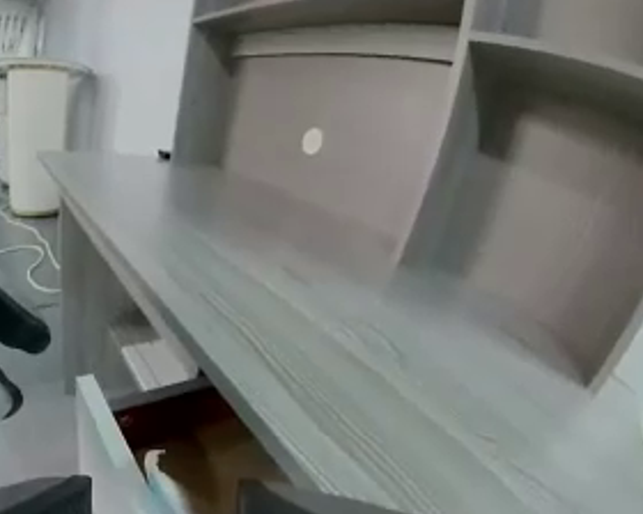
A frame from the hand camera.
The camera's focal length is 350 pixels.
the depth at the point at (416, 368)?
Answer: Roughly 22.6 cm
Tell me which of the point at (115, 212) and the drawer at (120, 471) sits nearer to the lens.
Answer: The drawer at (120, 471)
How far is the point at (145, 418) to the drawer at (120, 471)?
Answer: Roughly 8.7 cm
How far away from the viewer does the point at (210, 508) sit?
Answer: Roughly 19.7 cm
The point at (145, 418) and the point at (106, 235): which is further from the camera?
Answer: The point at (106, 235)
